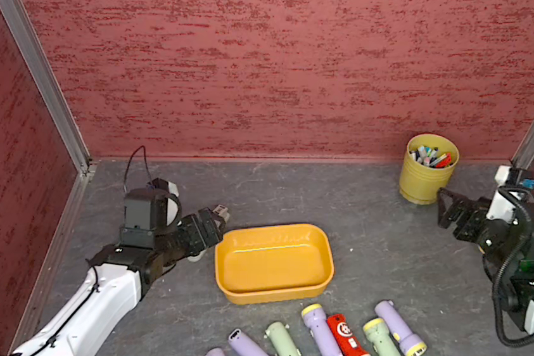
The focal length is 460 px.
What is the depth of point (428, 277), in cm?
101.0
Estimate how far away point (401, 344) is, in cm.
88.7
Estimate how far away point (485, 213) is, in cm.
75.1
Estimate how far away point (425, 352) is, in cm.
89.0
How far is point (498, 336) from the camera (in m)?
0.61
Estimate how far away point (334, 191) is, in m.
1.17
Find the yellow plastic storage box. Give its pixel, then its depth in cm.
(268, 262), 103.4 cm
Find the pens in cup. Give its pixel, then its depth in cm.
(431, 156), 110.0 cm
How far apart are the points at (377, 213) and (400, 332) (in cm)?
32.3
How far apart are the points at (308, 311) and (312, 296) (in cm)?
5.6
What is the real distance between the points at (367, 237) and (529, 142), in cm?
51.1
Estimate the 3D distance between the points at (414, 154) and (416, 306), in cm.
35.9
